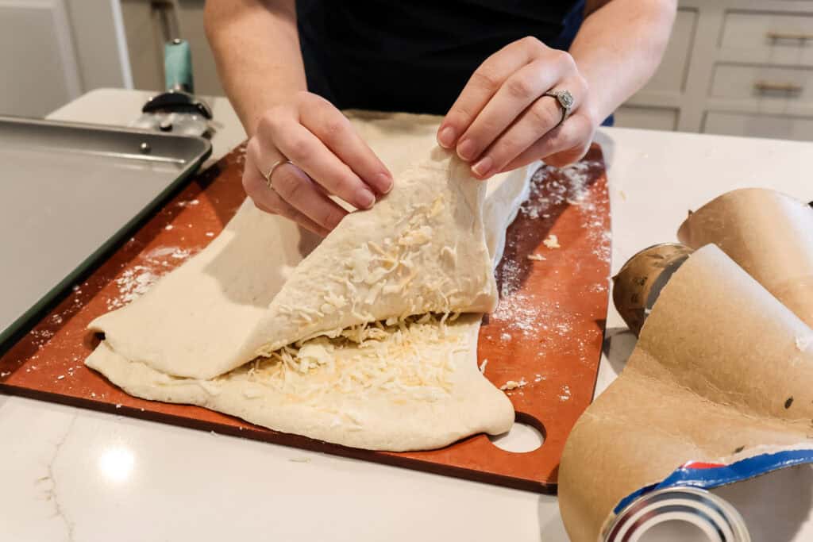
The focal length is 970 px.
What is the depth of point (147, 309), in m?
0.601
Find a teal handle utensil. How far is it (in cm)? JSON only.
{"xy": [178, 66], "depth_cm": 90.8}
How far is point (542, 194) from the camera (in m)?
0.763
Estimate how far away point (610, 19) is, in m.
0.728
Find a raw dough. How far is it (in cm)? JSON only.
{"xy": [334, 302], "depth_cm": 55.6}
